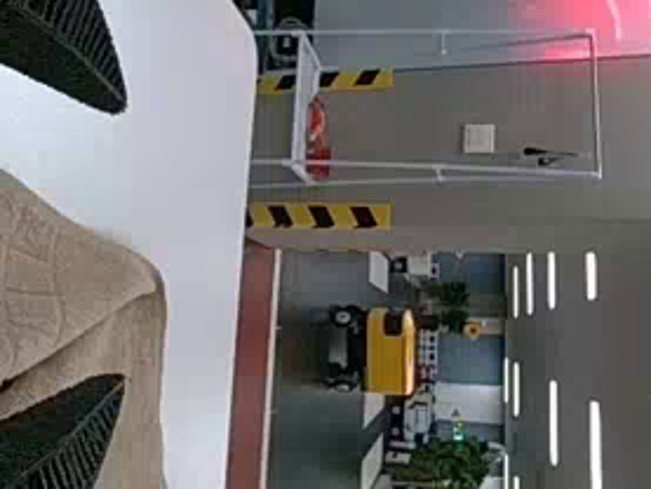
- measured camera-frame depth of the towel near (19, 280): 12 inches
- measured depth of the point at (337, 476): 198 inches
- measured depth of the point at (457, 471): 343 inches
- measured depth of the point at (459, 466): 347 inches
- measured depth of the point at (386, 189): 86 inches
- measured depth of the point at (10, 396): 12 inches
